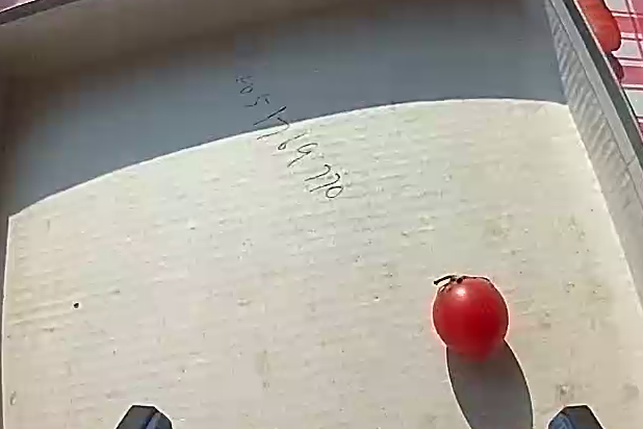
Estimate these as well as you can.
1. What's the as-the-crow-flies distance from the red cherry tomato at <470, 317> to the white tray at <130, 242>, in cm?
Around 10.6 cm.
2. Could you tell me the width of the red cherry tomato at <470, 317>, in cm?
Around 2.0 cm.
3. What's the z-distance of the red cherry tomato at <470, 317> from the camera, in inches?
Around 6.3 in.
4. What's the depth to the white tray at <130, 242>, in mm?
Around 192 mm.
